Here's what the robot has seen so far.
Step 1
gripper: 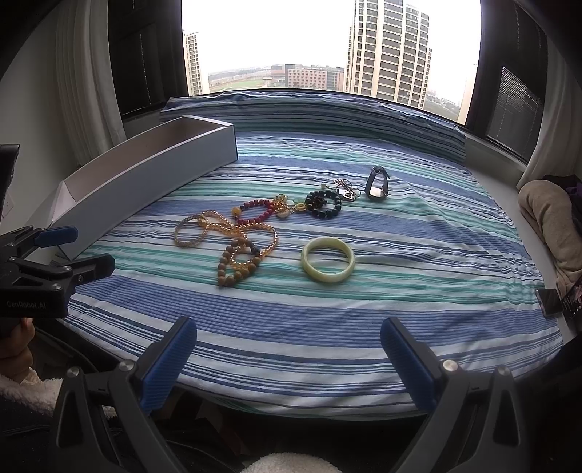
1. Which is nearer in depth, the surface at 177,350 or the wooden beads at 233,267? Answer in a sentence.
For the surface at 177,350 versus the wooden beads at 233,267, closer to the camera is the surface at 177,350.
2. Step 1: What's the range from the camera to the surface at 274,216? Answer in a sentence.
The camera is separated from the surface at 274,216 by 15.3 inches.
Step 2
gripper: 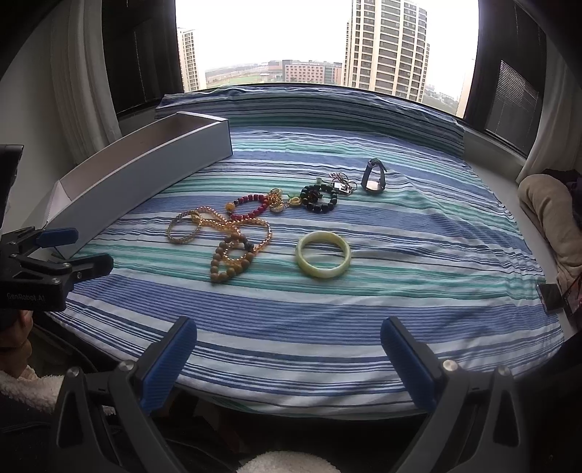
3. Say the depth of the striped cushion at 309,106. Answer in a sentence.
The distance from the camera to the striped cushion at 309,106 is 24.8 inches.
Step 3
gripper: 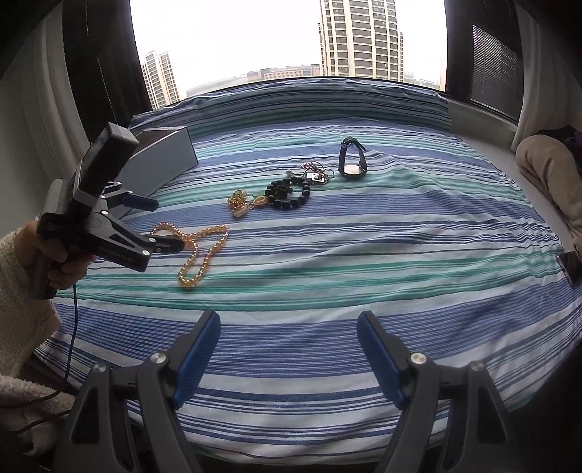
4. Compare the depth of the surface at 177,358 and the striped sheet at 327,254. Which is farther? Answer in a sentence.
Comparing the striped sheet at 327,254 and the surface at 177,358, the more distant object is the striped sheet at 327,254.
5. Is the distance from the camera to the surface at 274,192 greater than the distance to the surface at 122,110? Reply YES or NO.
NO
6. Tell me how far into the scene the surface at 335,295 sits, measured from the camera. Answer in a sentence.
The camera is separated from the surface at 335,295 by 8.5 inches.
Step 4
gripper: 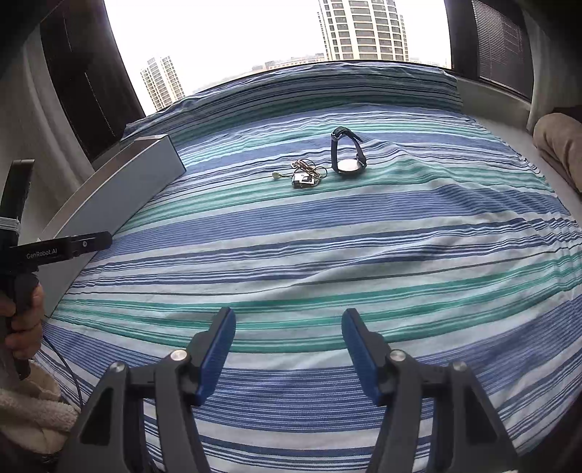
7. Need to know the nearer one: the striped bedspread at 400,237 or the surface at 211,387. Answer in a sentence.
Of the striped bedspread at 400,237 and the surface at 211,387, the camera is closer to the surface at 211,387.
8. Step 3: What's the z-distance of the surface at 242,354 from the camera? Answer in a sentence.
The depth of the surface at 242,354 is 7.3 inches.
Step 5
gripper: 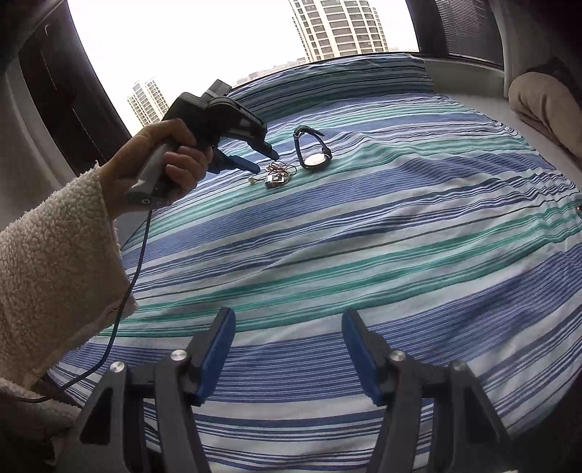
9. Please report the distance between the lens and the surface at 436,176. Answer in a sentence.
The distance between the camera and the surface at 436,176 comes out to 9.2 inches.
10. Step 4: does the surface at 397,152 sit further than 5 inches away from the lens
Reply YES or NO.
YES
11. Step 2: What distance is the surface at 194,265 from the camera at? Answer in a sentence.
Looking through the camera, the surface at 194,265 is about 12.0 inches away.
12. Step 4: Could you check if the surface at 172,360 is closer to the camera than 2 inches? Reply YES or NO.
NO
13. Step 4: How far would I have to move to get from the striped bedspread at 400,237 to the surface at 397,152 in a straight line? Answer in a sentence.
In the real scene, the striped bedspread at 400,237 and the surface at 397,152 are separated by 7.0 inches, point to point.
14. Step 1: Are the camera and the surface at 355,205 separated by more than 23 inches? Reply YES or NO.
NO
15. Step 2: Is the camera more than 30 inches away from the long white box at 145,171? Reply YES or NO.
NO
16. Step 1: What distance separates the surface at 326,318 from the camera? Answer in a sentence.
The surface at 326,318 has a depth from the camera of 10.4 inches.
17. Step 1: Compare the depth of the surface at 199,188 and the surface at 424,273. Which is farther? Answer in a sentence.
From the camera's viewpoint, the farther of the surface at 199,188 and the surface at 424,273 is the surface at 199,188.
